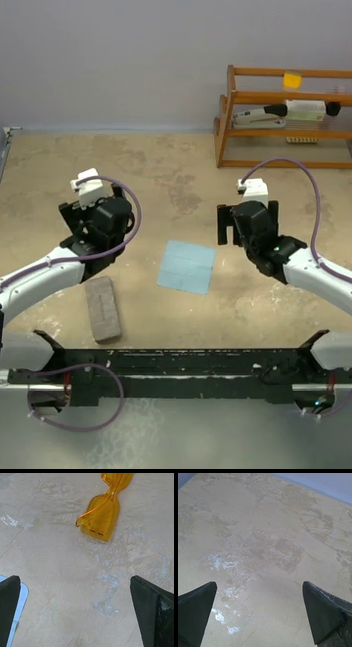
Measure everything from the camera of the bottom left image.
Question: Right or left: which way to slide the gripper toward the orange sunglasses at (111, 495)?
Answer: Right

Question: Still short of the orange sunglasses at (111, 495) after the jaws advance 200 mm straight ahead? Write 1 for yes and 0 for no.
Answer: 0

